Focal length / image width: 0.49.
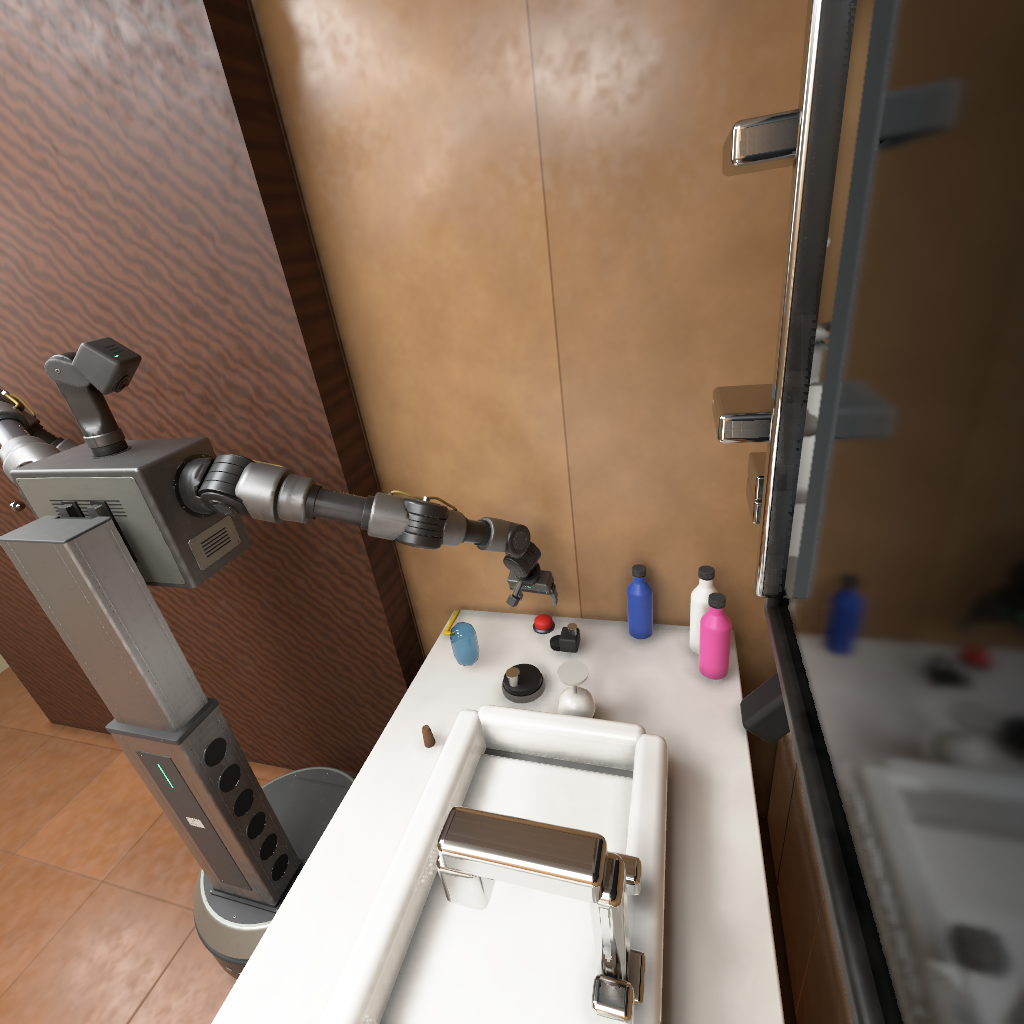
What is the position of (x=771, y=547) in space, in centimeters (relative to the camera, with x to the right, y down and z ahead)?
(34.7, 4.7, 70.2)

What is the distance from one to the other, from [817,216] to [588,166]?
62.4 centimetres

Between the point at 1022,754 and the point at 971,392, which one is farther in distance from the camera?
the point at 971,392

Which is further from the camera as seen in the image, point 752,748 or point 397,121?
point 752,748

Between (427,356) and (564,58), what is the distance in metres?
0.62

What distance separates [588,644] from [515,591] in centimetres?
27.3

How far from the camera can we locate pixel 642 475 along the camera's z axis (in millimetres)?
1267

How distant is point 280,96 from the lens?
1.10 meters

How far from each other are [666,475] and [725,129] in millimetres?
671

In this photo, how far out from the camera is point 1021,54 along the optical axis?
0.23 meters

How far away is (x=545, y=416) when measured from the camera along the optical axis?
1.26m

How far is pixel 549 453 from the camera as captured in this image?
1307 mm

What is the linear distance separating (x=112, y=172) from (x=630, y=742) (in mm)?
1608

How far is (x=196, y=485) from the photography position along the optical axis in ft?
3.35

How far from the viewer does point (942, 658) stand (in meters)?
0.29

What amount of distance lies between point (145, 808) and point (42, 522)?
1.60 meters

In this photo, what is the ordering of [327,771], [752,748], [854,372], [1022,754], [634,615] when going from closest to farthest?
[1022,754] → [854,372] → [634,615] → [752,748] → [327,771]

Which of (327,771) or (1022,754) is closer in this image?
(1022,754)

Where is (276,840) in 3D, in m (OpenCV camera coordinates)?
(-0.627, 0.874, 1.396)

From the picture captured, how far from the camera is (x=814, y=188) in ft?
1.70

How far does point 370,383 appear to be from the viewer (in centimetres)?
135.3

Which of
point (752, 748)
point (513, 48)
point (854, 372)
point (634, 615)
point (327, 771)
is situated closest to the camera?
point (854, 372)

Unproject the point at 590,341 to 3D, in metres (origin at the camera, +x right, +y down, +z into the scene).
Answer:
(0.173, -0.375, 1.155)
